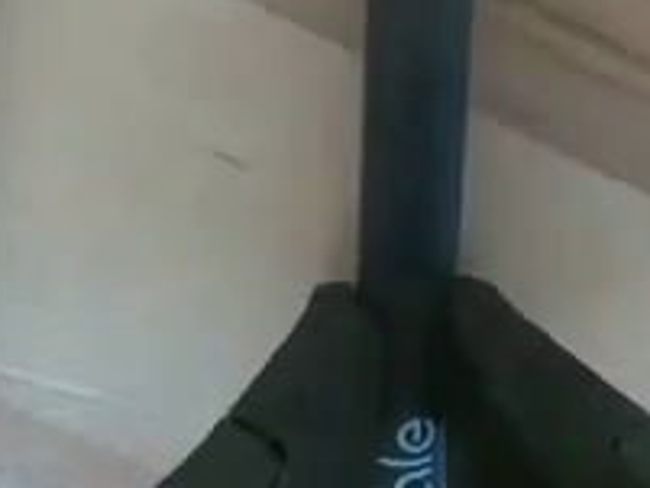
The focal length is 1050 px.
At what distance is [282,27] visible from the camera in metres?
0.102

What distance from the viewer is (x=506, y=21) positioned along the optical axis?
10.1 cm

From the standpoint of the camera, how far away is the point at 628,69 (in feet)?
0.335

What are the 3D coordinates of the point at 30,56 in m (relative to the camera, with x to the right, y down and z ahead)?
(-0.029, -0.019, 0.103)

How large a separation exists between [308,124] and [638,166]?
0.033 metres

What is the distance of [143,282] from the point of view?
113 mm

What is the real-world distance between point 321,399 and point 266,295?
3.5 centimetres

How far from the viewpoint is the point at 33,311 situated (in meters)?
0.115

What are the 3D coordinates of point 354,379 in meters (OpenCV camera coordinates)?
(0.002, 0.010, 0.083)

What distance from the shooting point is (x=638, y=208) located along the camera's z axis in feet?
0.352

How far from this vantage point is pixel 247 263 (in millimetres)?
112

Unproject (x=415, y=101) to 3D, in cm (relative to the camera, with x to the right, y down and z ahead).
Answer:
(0.8, -1.3, 9.8)

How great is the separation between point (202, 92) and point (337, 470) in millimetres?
48

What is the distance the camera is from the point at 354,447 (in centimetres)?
7.2

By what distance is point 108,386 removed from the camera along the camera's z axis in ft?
0.388
